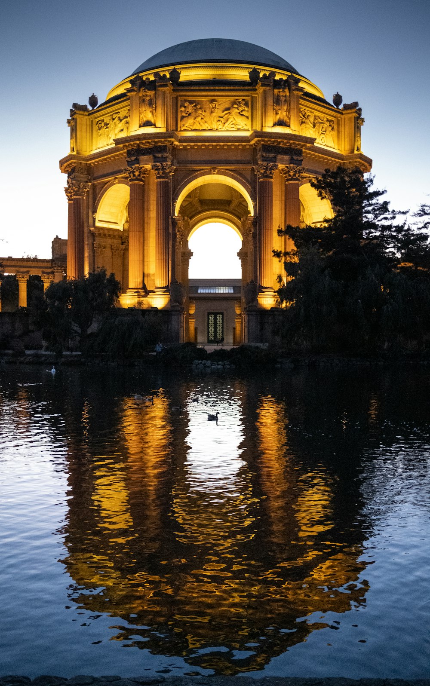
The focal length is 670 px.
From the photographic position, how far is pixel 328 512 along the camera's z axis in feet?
21.2

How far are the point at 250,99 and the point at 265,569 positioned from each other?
44.9m

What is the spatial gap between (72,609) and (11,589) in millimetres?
538

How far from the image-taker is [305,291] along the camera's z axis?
31.0 metres

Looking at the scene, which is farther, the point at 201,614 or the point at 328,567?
the point at 328,567

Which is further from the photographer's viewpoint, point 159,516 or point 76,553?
point 159,516

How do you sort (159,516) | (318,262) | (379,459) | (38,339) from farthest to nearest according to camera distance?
(38,339)
(318,262)
(379,459)
(159,516)

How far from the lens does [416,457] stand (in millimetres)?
9312

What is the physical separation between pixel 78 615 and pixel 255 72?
153 ft

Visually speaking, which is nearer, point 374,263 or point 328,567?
point 328,567

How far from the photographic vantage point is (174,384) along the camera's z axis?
22.7 meters

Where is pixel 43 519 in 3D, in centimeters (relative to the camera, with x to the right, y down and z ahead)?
(-157, 161, 618)

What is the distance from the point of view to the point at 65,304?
116 ft

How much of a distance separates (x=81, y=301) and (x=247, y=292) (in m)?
13.3

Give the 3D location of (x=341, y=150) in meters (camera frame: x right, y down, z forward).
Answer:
(9.70, -14.79, 51.84)

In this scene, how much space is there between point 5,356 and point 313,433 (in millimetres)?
29804

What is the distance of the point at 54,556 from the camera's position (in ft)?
16.8

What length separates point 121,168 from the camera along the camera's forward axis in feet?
161

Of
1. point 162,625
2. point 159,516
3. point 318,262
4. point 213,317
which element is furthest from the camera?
point 213,317

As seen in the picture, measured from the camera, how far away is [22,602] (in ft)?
13.8

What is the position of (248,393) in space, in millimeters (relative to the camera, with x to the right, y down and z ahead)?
(943, 1418, 19094)

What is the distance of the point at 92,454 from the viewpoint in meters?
9.52

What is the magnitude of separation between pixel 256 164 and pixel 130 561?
141ft
